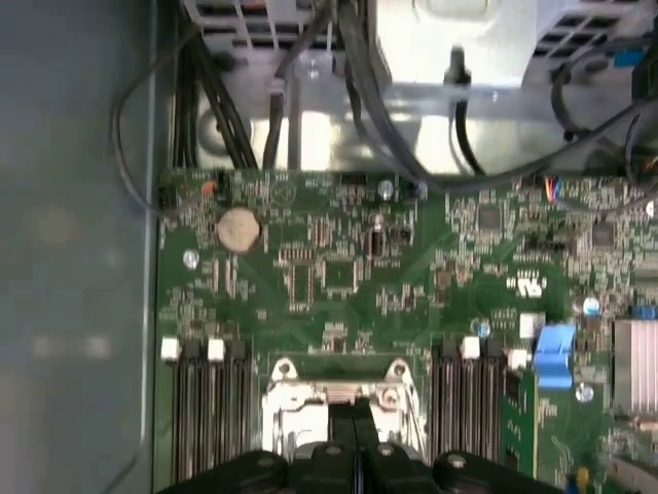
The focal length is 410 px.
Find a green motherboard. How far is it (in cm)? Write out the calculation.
Pixel: (336, 273)
Edge pixels: (158, 329), (614, 335)
Apparent size = sqrt((614 - 158)^2 + (335 - 329)^2) = 456 px
True size ≈ 22.5 cm
Depth = focal length * true size / apparent size = 410 * 22.5 / 456 = 20.2 cm
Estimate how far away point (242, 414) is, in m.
0.20
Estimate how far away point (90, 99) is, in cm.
14.3
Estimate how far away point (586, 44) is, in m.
0.20
